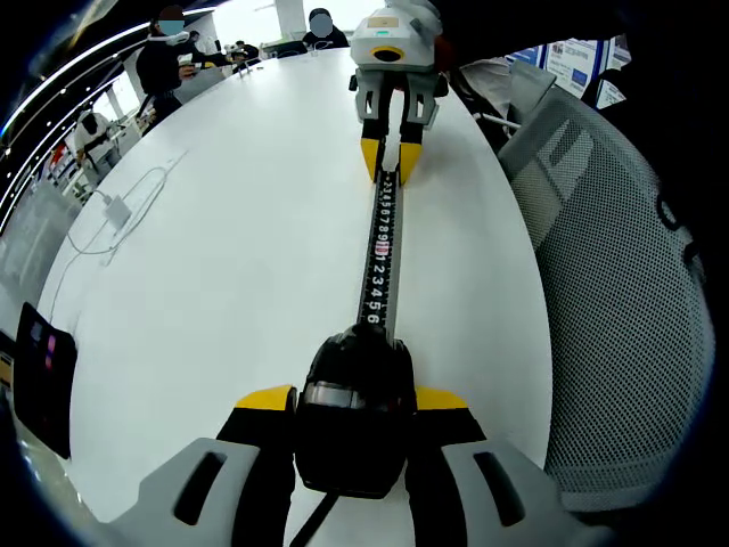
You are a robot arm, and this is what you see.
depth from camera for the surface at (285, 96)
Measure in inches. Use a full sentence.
Relative to the camera, the surface at (285, 96) sits at a depth of 18.9 inches.
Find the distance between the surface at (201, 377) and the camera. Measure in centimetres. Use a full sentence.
The distance from the camera to the surface at (201, 377) is 16.0 centimetres.
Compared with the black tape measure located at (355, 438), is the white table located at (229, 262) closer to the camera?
no
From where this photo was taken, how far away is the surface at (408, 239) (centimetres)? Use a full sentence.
The camera sees the surface at (408, 239) at a depth of 21.7 centimetres.
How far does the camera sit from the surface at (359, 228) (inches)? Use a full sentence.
The distance from the camera to the surface at (359, 228) is 8.9 inches.
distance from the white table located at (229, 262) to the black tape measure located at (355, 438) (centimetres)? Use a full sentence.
distance from the white table located at (229, 262) to the black tape measure located at (355, 438) is roughly 20.5 centimetres
